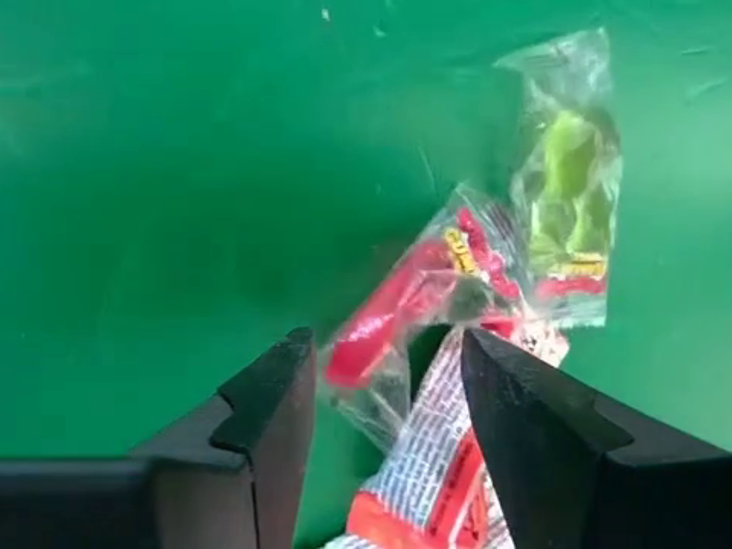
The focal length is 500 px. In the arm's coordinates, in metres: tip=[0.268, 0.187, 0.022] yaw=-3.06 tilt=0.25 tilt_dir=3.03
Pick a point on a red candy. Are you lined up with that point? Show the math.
Red candy: pixel (397, 322)
Spot straight below the gripper: (385, 326)
Gap right in the picture ≈ 0.003 m
Gap up in the picture ≈ 0.001 m
Picture right, in the arm's axes = (cos(yaw), sin(yaw)) = (cos(-3.06), sin(-3.06)) = (-0.997, -0.082)
Picture up, in the arm's axes = (-sin(yaw), cos(yaw)) = (0.082, -0.997)
Move = gap right × picture right + gap up × picture up = 0.003 × (-0.997, -0.082) + 0.001 × (0.082, -0.997) = (-0.003, -0.001) m
New position = tip + move = (0.268, 0.187) + (-0.003, -0.001) = (0.265, 0.186) m
Distance to move = √((-0.003)² + (-0.001)²) = 0.003 m
Lined up (within 0.02 m)? 0.003 < 0.02, so yes
